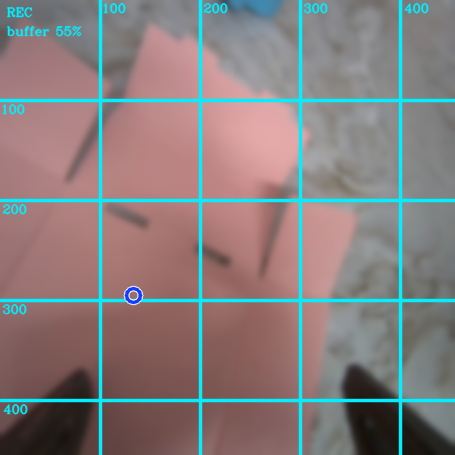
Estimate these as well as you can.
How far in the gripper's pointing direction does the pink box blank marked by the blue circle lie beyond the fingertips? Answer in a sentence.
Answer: Looking down the gripper's axis, the fingertips are behind the pink box blank marked by the blue circle by 2.6 cm.
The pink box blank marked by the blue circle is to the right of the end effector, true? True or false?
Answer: false
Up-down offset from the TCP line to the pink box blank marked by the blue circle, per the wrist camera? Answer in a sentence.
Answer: The end-effector-frame vertical offset from the gripper line to the pink box blank marked by the blue circle comes out to 1.9 cm up.
